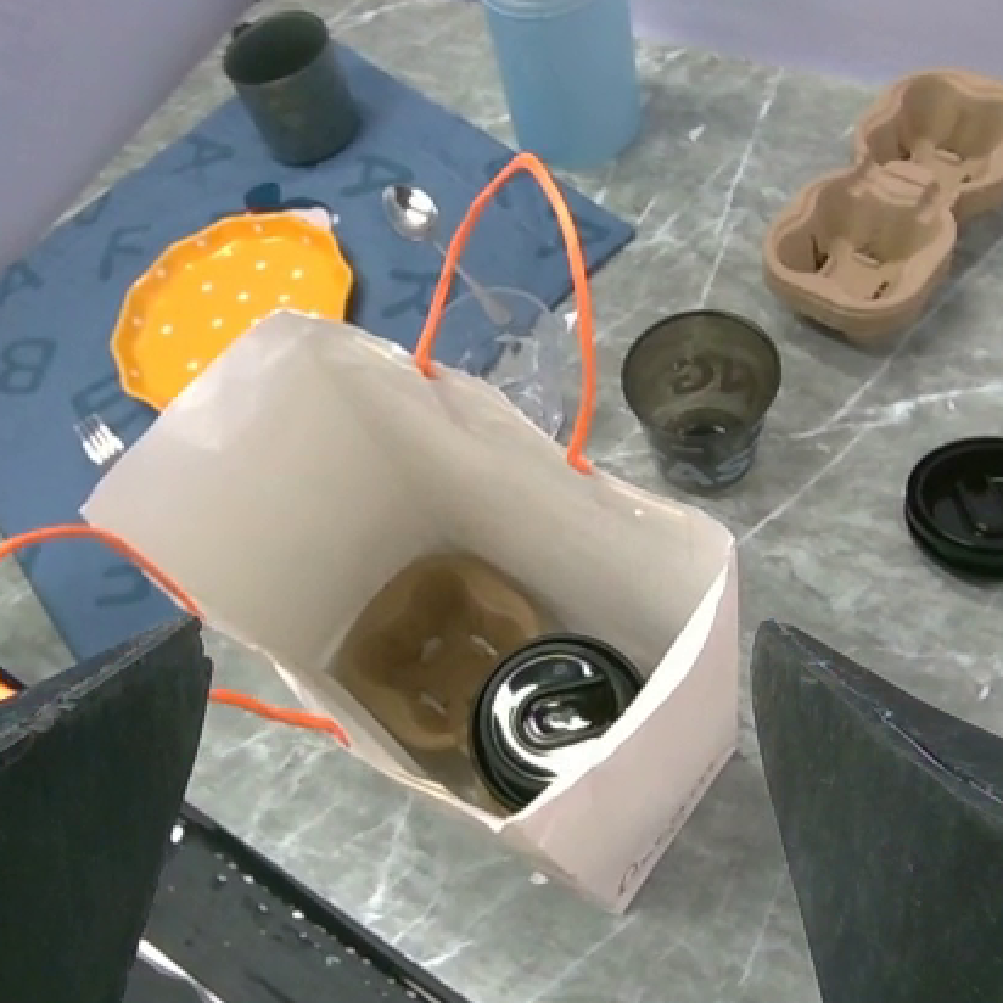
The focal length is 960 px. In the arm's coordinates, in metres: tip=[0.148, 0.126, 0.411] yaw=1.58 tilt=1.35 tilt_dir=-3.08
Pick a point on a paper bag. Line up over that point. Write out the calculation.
Paper bag: at (312, 461)
Where the gripper would land: (670, 906)
Gap right in the picture: about -0.135 m
Gap up in the picture: about 0.174 m
Picture right, in the arm's axes = (cos(yaw), sin(yaw)) = (cos(1.58), sin(1.58)) = (-0.009, 1.000)
Picture up, in the arm's axes = (-sin(yaw), cos(yaw)) = (-1.000, -0.009)
Move = gap right * picture right + gap up * picture up = -0.135 * (-0.009, 1.000) + 0.174 * (-1.000, -0.009) = (-0.173, -0.137) m
Goal = tip + move = (0.148, 0.126) + (-0.173, -0.137) = (-0.025, -0.011) m
Distance to move = sqrt((-0.173)^2 + (-0.137)^2) = 0.221 m
Already lined up (within 0.02 m)? 0.221 >= 0.02, so no
